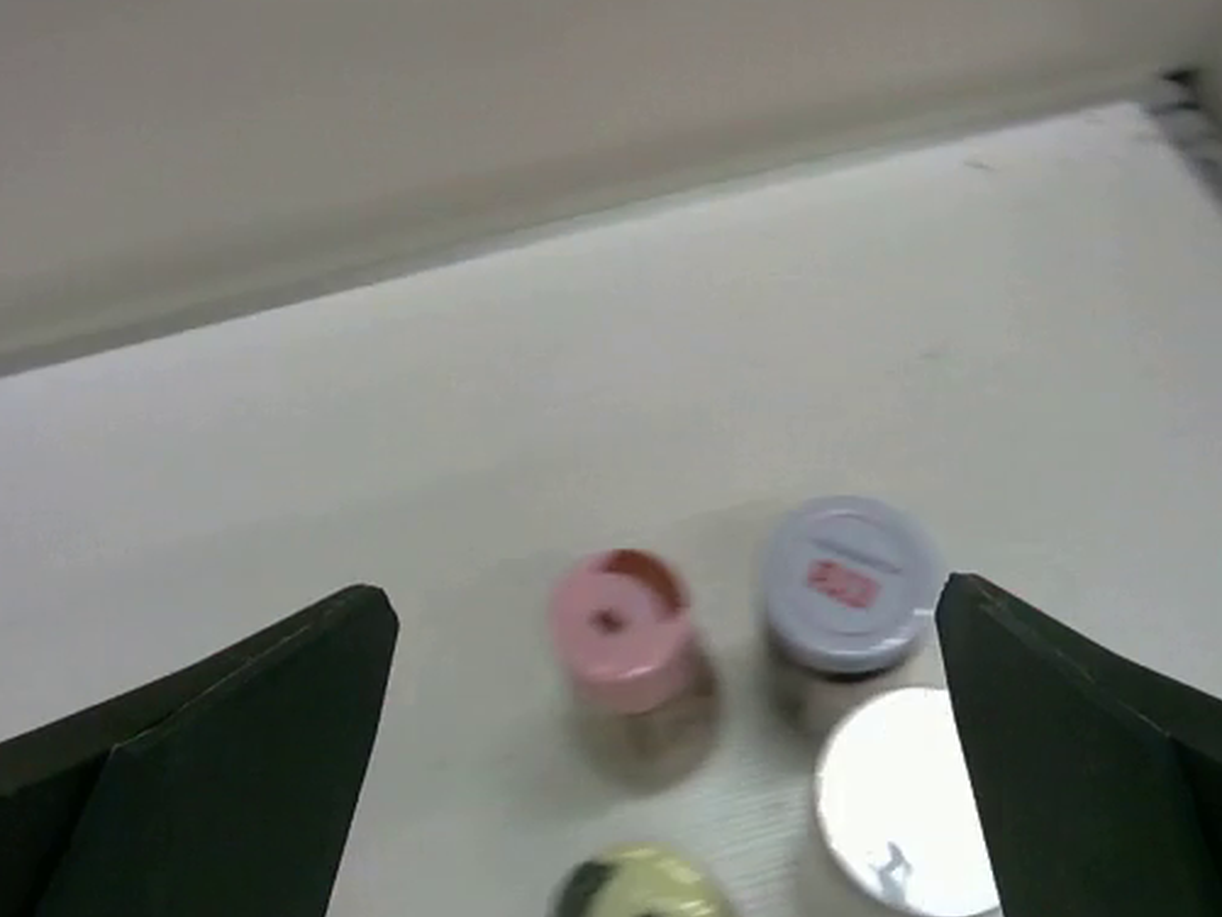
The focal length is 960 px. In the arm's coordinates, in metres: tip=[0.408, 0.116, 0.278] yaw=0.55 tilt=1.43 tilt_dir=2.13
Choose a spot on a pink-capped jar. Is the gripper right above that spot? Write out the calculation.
Pink-capped jar: at (623, 630)
Where the gripper would land: (739, 882)
Error right in the image ≈ -0.029 m
Error up in the image ≈ 0.059 m
Image right, in the arm's axes = (cos(yaw), sin(yaw)) = (cos(0.55), sin(0.55)) = (0.853, 0.523)
Image up, in the arm's axes = (-sin(yaw), cos(yaw)) = (-0.523, 0.853)
Move = error right · image right + error up · image up = -0.029 · (0.853, 0.523) + 0.059 · (-0.523, 0.853) = (-0.056, 0.035) m
Goal = tip + move = (0.408, 0.116) + (-0.056, 0.035) = (0.352, 0.151) m
Length of the move = √((-0.056)² + 0.035²) = 0.066 m
Lined up (within 0.02 m)? 0.066 ≥ 0.02, so no
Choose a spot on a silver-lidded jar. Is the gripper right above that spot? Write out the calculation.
Silver-lidded jar: at (850, 567)
Where the gripper would land: (739, 882)
Error right in the image ≈ 0.045 m
Error up in the image ≈ 0.084 m
Image right, in the arm's axes = (cos(yaw), sin(yaw)) = (cos(0.55), sin(0.55)) = (0.853, 0.523)
Image up, in the arm's axes = (-sin(yaw), cos(yaw)) = (-0.523, 0.853)
Move = error right · image right + error up · image up = 0.045 · (0.853, 0.523) + 0.084 · (-0.523, 0.853) = (-0.006, 0.095) m
Goal = tip + move = (0.408, 0.116) + (-0.006, 0.095) = (0.402, 0.211) m
Length of the move = √((-0.006)² + 0.095²) = 0.095 m
Lined up (within 0.02 m)? 0.095 ≥ 0.02, so no
